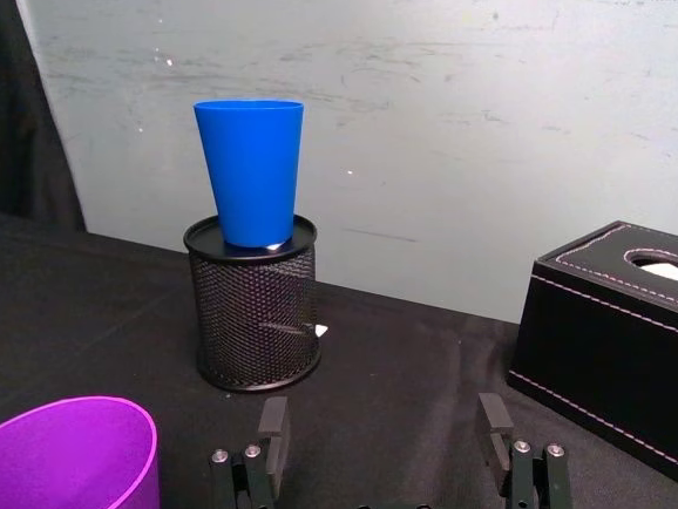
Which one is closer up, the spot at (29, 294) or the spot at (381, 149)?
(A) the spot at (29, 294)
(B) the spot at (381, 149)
A
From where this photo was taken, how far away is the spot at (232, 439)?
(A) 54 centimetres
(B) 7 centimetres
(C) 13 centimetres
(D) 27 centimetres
D
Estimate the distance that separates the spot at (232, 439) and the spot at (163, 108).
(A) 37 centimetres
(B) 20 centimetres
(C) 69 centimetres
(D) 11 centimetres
C
